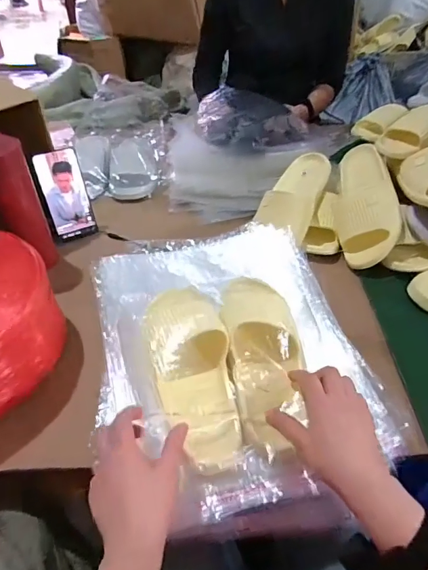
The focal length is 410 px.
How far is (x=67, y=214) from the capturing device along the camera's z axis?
0.76 metres

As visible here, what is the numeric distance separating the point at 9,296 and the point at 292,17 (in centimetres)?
113.1

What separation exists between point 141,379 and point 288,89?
1.11m

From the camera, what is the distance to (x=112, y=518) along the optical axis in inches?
14.46

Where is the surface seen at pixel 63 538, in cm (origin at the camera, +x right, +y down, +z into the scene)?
(-19.6, 33.1, 54.2)

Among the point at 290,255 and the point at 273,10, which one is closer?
the point at 290,255

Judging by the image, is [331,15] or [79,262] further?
[331,15]

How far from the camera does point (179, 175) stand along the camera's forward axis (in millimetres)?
887

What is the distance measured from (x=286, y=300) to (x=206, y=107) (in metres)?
0.65

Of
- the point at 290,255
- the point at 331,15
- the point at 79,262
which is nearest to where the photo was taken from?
the point at 290,255

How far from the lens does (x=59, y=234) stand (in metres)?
0.76

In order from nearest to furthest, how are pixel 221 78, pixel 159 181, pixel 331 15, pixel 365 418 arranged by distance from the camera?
1. pixel 365 418
2. pixel 159 181
3. pixel 331 15
4. pixel 221 78

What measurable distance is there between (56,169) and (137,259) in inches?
9.13

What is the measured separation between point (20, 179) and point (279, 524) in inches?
23.41

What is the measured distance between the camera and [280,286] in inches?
24.75

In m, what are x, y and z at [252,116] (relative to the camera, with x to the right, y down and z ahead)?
(0.086, -0.373, 0.919)

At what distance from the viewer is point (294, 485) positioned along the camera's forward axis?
465 mm

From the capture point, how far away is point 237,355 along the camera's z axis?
516 mm

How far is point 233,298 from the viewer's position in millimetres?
620

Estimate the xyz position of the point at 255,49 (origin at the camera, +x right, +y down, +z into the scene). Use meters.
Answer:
(0.126, -0.716, 1.258)

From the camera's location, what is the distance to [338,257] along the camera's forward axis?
2.471 ft

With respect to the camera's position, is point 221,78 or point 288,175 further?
point 221,78

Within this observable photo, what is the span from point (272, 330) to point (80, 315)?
0.960ft
